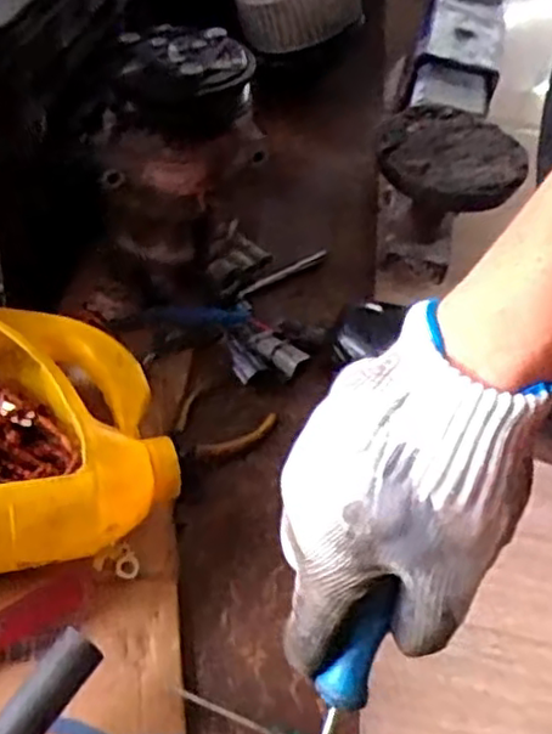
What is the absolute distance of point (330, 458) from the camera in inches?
12.01

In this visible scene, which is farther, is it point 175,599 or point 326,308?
point 326,308

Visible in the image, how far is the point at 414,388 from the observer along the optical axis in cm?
28.5

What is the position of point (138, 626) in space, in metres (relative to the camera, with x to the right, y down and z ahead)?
(-0.086, 0.161, 0.482)

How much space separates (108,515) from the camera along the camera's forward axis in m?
0.457

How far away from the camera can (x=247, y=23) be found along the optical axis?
1009 millimetres

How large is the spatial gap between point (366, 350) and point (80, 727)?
361 mm

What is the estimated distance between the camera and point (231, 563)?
532 millimetres

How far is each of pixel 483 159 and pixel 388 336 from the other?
169 millimetres

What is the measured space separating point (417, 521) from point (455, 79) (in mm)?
702

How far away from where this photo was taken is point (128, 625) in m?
0.480

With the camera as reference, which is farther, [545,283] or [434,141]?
[434,141]

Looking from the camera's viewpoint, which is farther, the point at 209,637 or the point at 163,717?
the point at 209,637

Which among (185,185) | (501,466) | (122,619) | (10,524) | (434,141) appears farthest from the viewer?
(434,141)

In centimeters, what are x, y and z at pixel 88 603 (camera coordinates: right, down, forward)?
(-11.6, 14.6, 47.7)

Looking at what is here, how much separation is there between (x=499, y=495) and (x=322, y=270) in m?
0.488

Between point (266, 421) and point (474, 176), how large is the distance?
0.261 meters

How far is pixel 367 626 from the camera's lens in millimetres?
324

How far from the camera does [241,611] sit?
20.32 inches

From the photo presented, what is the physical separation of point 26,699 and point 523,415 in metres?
0.285

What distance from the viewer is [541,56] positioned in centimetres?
136.9

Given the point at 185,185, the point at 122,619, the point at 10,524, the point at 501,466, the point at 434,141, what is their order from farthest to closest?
the point at 434,141 → the point at 185,185 → the point at 122,619 → the point at 10,524 → the point at 501,466

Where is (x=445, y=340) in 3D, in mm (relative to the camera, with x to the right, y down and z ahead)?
(60, -9, 287)
